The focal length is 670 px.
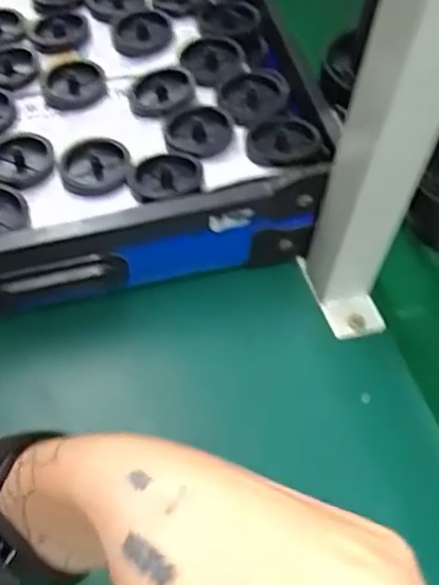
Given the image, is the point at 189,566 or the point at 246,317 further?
the point at 246,317

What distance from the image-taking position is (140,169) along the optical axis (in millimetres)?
496

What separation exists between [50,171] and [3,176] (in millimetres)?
34

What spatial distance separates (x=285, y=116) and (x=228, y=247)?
0.110 m

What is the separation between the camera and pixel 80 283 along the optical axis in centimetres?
48.2

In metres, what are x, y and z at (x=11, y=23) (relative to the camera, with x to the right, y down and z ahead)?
(-0.180, -0.229, 0.586)

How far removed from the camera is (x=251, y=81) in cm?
55.8

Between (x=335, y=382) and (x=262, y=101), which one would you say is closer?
(x=335, y=382)

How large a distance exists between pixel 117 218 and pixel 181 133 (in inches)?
3.96

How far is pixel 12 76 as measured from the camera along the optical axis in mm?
553

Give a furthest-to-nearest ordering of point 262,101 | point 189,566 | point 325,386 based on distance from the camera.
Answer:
point 262,101
point 325,386
point 189,566

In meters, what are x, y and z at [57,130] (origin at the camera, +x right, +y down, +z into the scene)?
(-0.127, -0.124, 0.525)

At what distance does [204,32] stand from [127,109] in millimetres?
101

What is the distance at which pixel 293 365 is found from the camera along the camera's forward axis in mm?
499

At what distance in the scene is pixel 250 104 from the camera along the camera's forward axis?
0.552 metres

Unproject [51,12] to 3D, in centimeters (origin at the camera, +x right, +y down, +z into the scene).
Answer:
(-14.8, -24.2, 60.0)

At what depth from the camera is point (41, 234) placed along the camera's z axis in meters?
0.447

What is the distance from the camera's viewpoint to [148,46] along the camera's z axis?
0.585 metres

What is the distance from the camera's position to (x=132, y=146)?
51.6cm

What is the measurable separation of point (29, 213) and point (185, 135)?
13.2cm

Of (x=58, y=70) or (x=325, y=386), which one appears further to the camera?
(x=58, y=70)

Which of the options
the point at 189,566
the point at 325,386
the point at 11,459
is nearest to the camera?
the point at 189,566

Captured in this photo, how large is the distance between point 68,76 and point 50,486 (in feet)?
1.356
